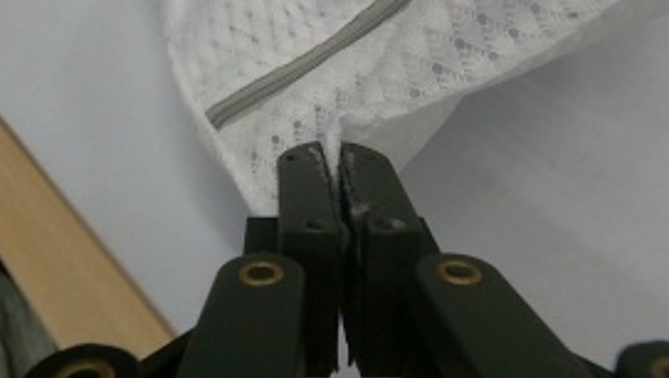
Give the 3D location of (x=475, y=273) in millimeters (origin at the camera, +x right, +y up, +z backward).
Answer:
(19, -12, -77)

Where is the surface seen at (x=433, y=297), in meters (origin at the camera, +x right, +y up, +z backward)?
(0.013, -0.014, -0.071)

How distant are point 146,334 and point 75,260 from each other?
0.04 metres

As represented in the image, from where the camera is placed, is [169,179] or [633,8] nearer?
[633,8]

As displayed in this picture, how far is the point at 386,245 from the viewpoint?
0.265 ft

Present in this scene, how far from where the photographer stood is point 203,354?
0.06 m

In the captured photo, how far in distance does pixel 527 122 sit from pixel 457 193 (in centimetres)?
3.2

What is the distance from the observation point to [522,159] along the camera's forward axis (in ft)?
0.55

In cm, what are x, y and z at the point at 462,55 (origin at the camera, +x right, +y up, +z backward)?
(3.1, 3.2, -13.0)

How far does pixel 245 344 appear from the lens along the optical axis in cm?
6.1

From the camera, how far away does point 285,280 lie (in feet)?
0.24

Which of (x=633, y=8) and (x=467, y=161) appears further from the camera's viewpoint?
(x=467, y=161)

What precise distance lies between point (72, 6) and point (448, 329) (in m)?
0.23

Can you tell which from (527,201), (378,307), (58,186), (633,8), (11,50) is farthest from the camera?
(11,50)

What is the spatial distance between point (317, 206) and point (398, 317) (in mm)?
21

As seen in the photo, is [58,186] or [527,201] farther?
[58,186]

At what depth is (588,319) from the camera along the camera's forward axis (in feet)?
0.48

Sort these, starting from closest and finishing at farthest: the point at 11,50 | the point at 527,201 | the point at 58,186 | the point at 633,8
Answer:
the point at 633,8, the point at 527,201, the point at 58,186, the point at 11,50

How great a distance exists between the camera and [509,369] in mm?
59

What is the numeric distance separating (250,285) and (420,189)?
105mm

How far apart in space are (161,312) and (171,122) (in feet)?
0.23

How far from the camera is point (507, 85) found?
177 millimetres

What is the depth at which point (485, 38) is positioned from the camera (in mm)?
136
